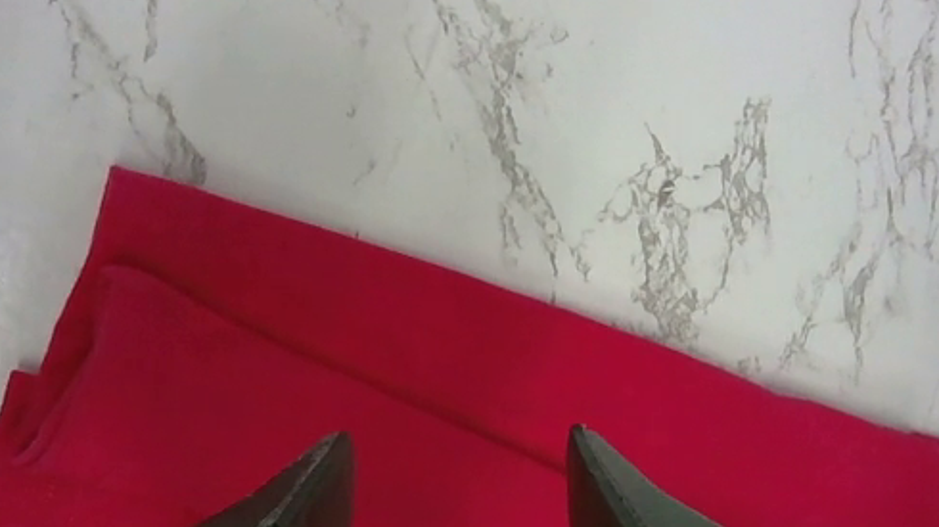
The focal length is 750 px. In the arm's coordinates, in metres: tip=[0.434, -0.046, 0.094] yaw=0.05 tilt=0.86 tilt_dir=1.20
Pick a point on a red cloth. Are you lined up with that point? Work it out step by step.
Red cloth: at (230, 334)
Spot straight below the gripper: (348, 395)
Gap right in the image ≈ -0.032 m
Gap up in the image ≈ 0.020 m
Image right, in the arm's axes = (cos(yaw), sin(yaw)) = (cos(0.05), sin(0.05)) = (0.999, 0.050)
Image up, in the arm's axes = (-sin(yaw), cos(yaw)) = (-0.050, 0.999)
Move = gap right · image right + gap up · image up = -0.032 · (0.999, 0.050) + 0.020 · (-0.050, 0.999) = (-0.033, 0.018) m
New position = tip + move = (0.434, -0.046) + (-0.033, 0.018) = (0.401, -0.028) m
Distance to move = √((-0.033)² + 0.018²) = 0.038 m
Lined up (within 0.02 m)? 0.038 ≥ 0.02, so no
